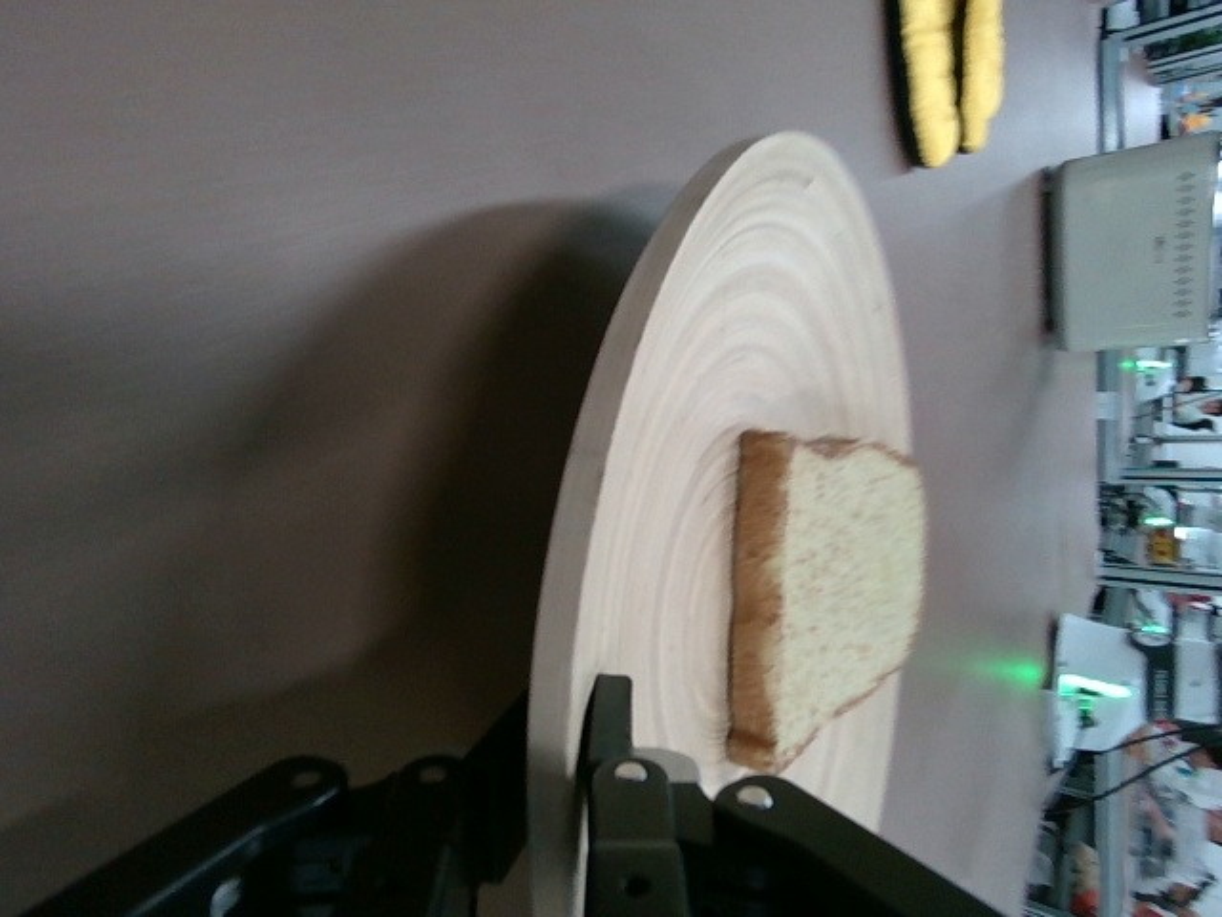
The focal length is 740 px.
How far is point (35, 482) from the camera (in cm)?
12.0
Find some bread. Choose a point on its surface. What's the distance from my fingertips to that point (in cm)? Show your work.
Where the fingertips would meet: at (570, 746), depth ~ 16.4 cm
Bread: at (829, 516), depth ~ 25.9 cm
Ahead = object depth - fingertip depth = 25.9 - 16.4 = 9.5 cm
Right of the fingertips ~ 8.5 cm
Down from the fingertips ~ -4.5 cm
Distance = sqrt(ahead**2 + right**2 + down**2) = sqrt(9.5**2 + 8.5**2 + (-4.5)**2) = 13.5 cm
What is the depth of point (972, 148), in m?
0.551
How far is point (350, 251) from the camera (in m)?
0.164
